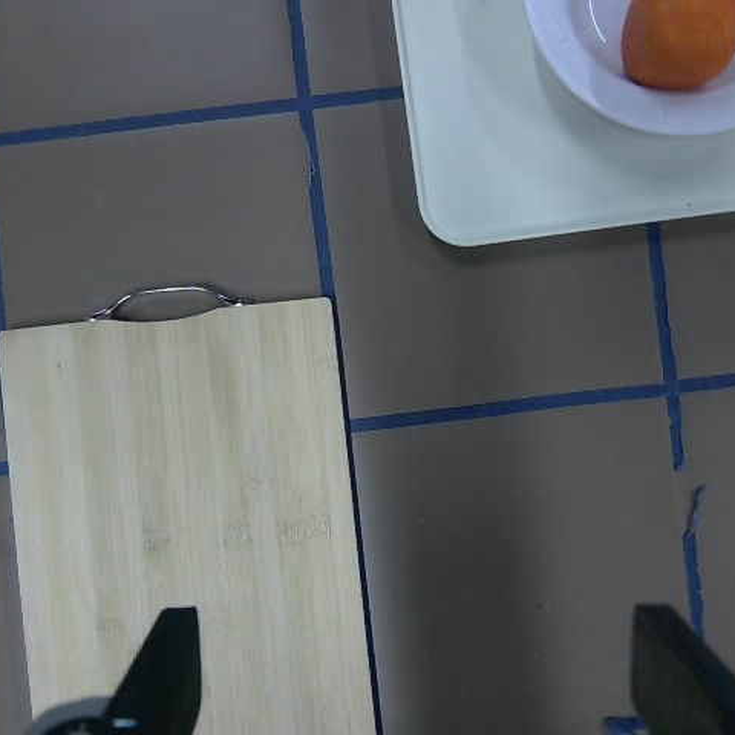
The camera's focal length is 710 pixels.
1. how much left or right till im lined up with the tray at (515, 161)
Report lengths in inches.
Right: 4.0 in.
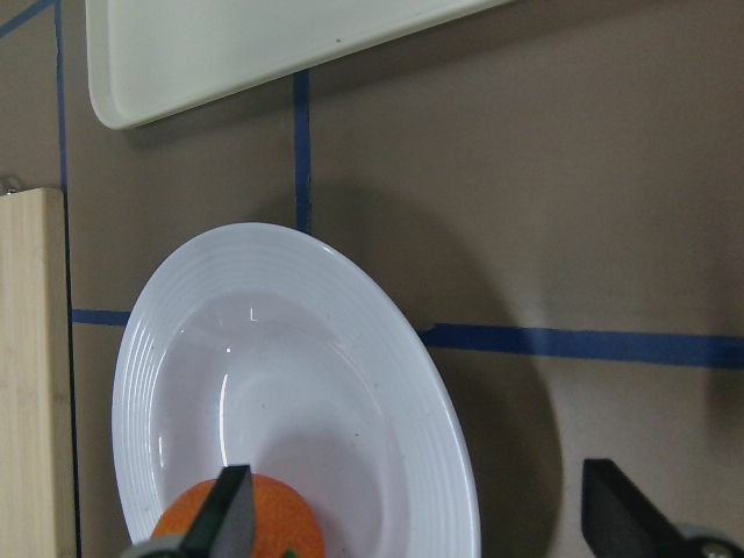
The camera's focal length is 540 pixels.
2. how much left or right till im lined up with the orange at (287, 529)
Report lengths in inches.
Left: 1.9 in.
